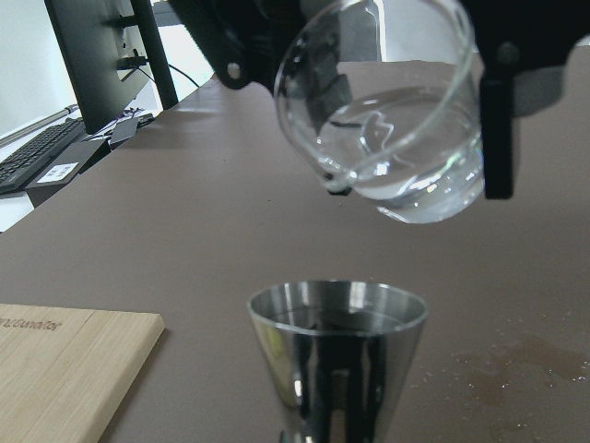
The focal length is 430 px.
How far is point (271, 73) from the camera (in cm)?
12.5
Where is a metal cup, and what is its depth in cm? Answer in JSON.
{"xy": [338, 341], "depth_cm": 9.5}
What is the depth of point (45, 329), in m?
0.367
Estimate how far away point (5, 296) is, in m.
0.442
